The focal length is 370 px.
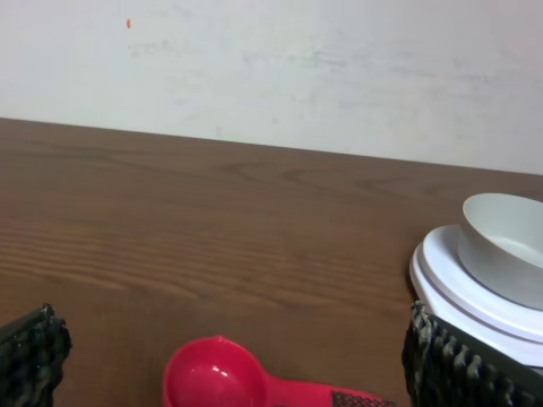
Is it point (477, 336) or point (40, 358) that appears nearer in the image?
point (40, 358)

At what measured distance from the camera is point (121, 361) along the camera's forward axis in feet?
0.826

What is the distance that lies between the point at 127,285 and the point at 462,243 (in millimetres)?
296

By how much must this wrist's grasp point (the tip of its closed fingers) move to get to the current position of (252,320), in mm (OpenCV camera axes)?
(-6, 63, 208)

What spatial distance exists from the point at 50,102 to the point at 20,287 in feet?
1.291

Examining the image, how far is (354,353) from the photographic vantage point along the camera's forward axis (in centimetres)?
29.0

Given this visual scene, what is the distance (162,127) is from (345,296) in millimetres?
413

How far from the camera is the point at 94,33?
519 millimetres

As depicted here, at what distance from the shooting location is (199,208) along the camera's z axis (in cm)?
43.0

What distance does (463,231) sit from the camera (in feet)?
1.083

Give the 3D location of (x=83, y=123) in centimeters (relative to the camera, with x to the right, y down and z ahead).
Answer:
(-31.5, -13.4, 58.8)

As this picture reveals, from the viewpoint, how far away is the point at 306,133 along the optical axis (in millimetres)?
609

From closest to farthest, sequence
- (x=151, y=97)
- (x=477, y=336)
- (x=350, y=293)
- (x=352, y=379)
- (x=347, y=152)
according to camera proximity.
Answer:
(x=352, y=379) < (x=477, y=336) < (x=350, y=293) < (x=151, y=97) < (x=347, y=152)

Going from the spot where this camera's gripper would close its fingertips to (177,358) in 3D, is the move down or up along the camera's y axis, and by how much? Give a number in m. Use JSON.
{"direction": "down", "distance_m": 0.064}

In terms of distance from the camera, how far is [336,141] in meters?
0.617

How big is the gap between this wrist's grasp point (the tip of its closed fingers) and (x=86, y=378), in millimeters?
202

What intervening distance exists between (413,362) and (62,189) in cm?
44.1

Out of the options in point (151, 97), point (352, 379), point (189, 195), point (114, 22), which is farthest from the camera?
point (151, 97)

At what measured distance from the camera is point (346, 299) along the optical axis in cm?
34.0

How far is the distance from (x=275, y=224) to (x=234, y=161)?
0.538 ft

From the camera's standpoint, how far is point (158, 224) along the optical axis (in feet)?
1.290

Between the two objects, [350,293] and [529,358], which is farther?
[350,293]

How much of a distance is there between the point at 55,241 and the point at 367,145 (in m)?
0.481

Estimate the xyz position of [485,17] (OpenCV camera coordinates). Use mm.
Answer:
(294, -257, 530)

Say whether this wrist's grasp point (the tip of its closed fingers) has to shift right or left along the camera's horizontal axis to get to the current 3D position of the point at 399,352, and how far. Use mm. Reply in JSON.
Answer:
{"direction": "right", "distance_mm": 110}

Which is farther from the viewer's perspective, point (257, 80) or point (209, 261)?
point (257, 80)

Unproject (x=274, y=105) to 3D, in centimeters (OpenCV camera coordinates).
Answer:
(0.3, -15.4, 58.4)
